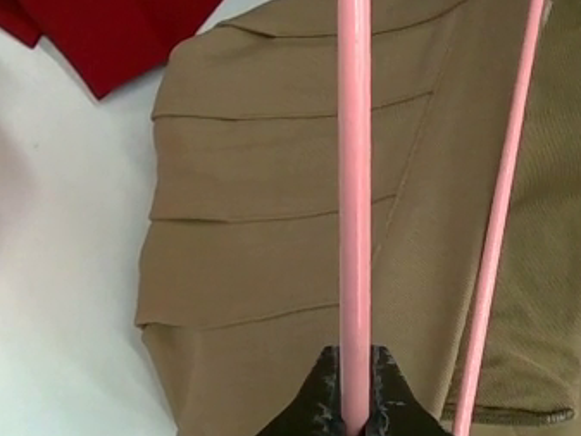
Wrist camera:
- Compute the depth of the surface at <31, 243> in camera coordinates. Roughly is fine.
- Looks like 0.37 meters.
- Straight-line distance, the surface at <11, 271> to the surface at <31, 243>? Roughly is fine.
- approx 0.02 meters
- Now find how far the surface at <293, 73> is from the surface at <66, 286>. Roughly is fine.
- roughly 0.17 meters
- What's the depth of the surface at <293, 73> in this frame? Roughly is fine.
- Close to 0.37 meters.
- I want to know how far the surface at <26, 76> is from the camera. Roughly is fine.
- Close to 0.40 meters.
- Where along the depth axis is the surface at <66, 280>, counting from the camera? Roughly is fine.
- Maybe 0.37 meters.
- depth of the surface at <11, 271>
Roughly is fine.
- That's 0.37 meters.
